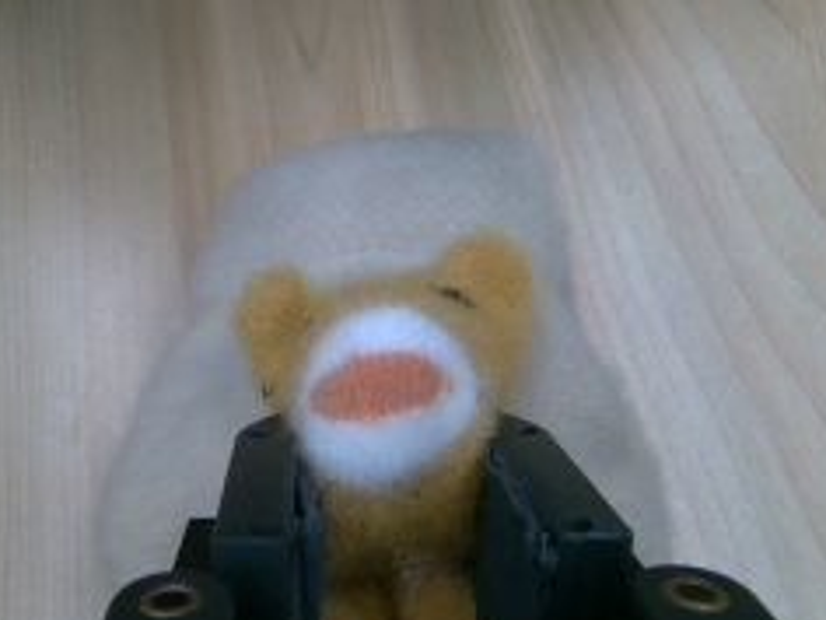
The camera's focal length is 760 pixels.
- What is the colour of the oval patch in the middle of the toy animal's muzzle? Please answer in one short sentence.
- The oval patch is orange.
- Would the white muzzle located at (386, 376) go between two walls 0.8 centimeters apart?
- Nope.
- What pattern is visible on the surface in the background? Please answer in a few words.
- Pale wood grain
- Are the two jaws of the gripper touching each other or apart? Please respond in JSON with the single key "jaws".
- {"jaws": "apart"}
